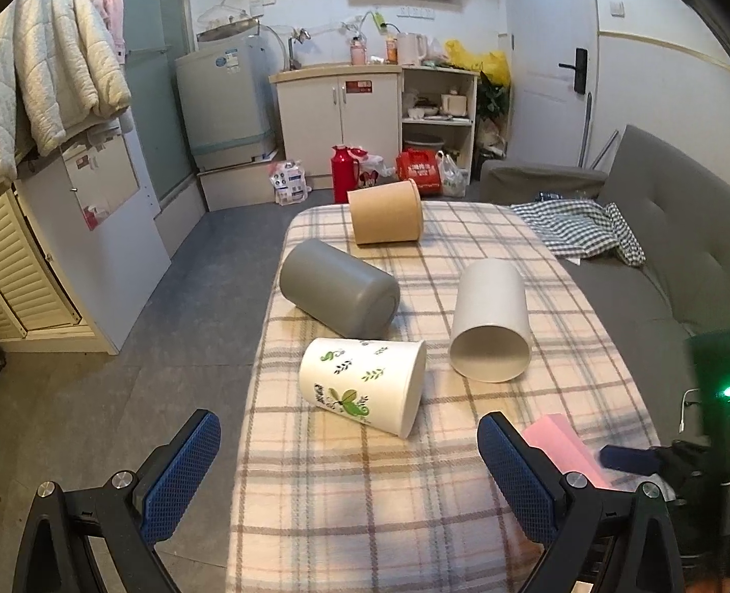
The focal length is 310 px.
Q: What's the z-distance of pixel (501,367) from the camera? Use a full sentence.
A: Measured from the camera, pixel (501,367) is 25.9 centimetres away.
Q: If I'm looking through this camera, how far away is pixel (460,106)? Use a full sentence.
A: Relative to the camera, pixel (460,106) sits at a depth of 171.0 centimetres.
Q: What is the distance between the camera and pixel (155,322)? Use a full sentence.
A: The distance from the camera to pixel (155,322) comes out to 105.6 centimetres.
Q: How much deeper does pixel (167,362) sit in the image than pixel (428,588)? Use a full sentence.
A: The distance from the camera to pixel (167,362) exceeds that to pixel (428,588) by 77.3 centimetres.
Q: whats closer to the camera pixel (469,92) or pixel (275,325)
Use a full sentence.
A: Of pixel (469,92) and pixel (275,325), the camera is closer to pixel (275,325).
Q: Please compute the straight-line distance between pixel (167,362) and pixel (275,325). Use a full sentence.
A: The real-world distance between pixel (167,362) and pixel (275,325) is approximately 85.3 centimetres.
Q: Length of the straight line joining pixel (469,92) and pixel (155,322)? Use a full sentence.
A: The straight-line distance between pixel (469,92) and pixel (155,322) is 216.1 centimetres.
